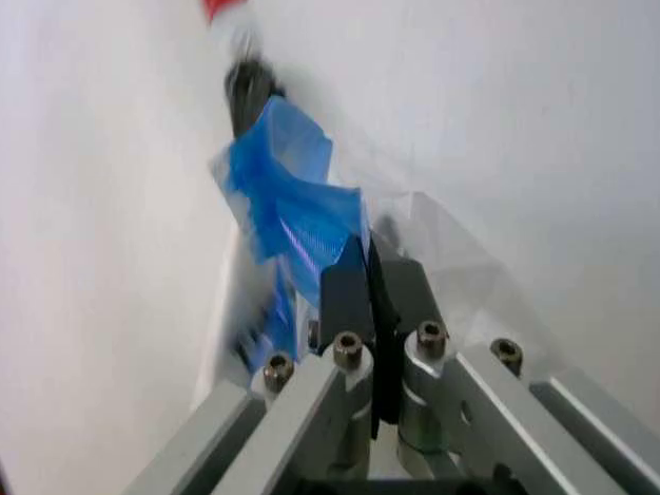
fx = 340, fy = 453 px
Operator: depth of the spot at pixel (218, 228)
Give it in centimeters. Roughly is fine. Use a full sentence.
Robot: The distance between the lens and the spot at pixel (218, 228) is 39 centimeters.
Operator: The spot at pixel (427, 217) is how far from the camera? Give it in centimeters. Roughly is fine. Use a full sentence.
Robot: The z-distance from the camera to the spot at pixel (427, 217) is 30 centimeters.
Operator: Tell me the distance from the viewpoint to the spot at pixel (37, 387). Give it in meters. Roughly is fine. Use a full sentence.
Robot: The camera is separated from the spot at pixel (37, 387) by 0.57 meters.
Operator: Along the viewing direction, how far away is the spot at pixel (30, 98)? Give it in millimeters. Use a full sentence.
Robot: The spot at pixel (30, 98) appears at a camera distance of 469 millimeters.
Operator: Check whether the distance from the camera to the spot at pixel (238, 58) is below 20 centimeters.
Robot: No
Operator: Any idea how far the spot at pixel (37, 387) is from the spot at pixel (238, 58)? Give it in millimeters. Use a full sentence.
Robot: The 3D distance between the spot at pixel (37, 387) and the spot at pixel (238, 58) comes to 570 millimeters.
